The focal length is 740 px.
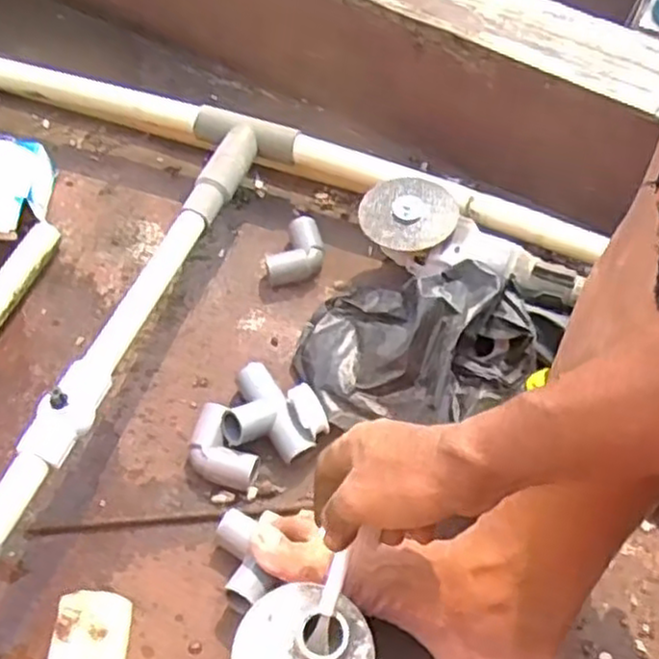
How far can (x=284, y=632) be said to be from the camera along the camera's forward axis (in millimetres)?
537

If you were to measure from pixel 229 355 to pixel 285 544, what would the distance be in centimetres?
22.2

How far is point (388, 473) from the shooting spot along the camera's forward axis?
1.448ft

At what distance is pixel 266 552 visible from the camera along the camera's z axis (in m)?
0.594

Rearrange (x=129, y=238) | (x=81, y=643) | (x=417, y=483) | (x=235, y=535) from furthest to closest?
(x=129, y=238) > (x=235, y=535) > (x=417, y=483) > (x=81, y=643)

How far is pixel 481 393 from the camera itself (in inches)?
25.60

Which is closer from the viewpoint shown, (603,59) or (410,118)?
(603,59)

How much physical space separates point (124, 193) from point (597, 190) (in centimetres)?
54.0

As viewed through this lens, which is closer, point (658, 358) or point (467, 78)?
point (658, 358)

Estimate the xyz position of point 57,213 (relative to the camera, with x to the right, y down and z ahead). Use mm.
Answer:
(-312, -133, 845)

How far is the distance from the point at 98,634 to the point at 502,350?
48.1 centimetres

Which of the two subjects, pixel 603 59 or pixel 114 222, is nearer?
pixel 603 59

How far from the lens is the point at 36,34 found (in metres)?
1.006

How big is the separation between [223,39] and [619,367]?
75.9 centimetres

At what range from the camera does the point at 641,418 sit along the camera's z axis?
13.44 inches

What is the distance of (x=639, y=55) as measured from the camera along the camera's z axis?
2.419 ft

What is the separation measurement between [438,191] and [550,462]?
0.433 meters

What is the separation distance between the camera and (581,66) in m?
0.726

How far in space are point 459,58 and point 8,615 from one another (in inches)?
26.66

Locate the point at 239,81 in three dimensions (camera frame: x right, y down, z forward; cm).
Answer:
(-11.8, -32.4, 96.0)

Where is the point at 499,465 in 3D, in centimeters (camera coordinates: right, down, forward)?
(9.3, 7.4, 40.2)

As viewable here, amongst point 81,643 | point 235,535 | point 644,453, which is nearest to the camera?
point 81,643

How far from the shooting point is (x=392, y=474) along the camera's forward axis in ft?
1.442
